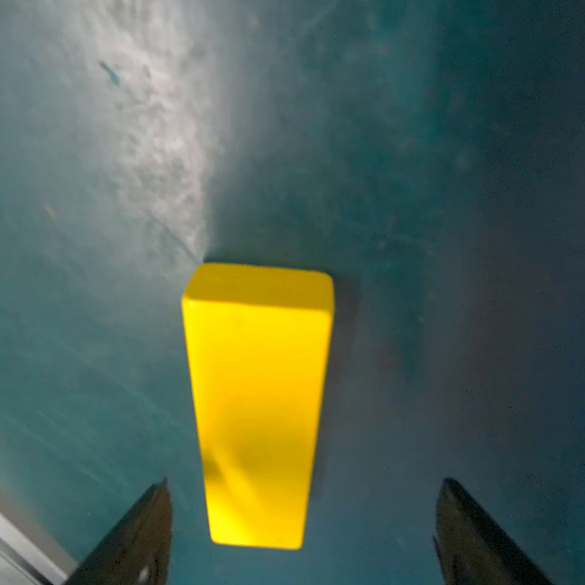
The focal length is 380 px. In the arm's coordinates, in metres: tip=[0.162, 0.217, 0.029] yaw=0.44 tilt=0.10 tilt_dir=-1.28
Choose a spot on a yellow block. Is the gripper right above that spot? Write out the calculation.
Yellow block: pixel (256, 313)
Where the gripper would land: (297, 490)
Error right in the image ≈ -0.008 m
Error up in the image ≈ 0.053 m
Image right, in the arm's axes = (cos(yaw), sin(yaw)) = (cos(0.44), sin(0.44)) = (0.905, 0.426)
Image up, in the arm's axes = (-sin(yaw), cos(yaw)) = (-0.426, 0.905)
Move = error right × image right + error up × image up = -0.008 × (0.905, 0.426) + 0.053 × (-0.426, 0.905) = (-0.030, 0.045) m
New position = tip + move = (0.162, 0.217) + (-0.030, 0.045) = (0.132, 0.262) m
Distance to move = √((-0.030)² + 0.045²) = 0.054 m
Lined up (within 0.02 m)? 0.054 ≥ 0.02, so no
